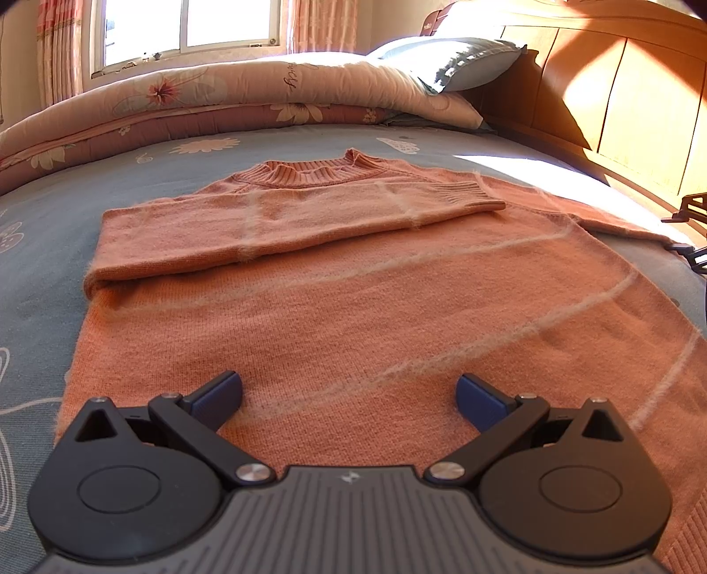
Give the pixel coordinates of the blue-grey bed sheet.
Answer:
[43,247]

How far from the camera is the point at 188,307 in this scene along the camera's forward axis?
186mm

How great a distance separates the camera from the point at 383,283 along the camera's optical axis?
0.21 meters

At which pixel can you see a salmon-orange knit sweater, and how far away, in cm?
(331, 308), 19.1 cm

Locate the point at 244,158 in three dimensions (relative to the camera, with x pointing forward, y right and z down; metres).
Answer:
(0.479, -0.170, -0.226)

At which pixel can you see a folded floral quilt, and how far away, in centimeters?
[220,92], 64.5 centimeters

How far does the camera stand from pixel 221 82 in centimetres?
63.2

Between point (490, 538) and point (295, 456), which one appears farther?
point (295, 456)

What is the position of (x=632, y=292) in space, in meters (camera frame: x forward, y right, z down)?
(0.222, 0.262, -0.005)

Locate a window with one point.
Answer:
[185, 26]

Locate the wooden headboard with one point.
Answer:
[619, 88]

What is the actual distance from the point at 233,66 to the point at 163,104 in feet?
0.66

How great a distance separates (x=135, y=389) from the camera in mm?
133

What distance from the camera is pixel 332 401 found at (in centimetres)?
14.0

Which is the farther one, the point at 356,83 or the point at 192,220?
the point at 356,83

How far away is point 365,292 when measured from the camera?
8.00 inches

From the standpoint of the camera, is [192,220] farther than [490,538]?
Yes

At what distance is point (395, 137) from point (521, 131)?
0.50 m

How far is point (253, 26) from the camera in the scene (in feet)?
5.54

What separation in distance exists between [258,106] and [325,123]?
0.632 ft

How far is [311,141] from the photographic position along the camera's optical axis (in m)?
0.58

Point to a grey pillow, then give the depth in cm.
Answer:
(451, 56), 74.2 cm

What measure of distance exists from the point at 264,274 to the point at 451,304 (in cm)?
12.3
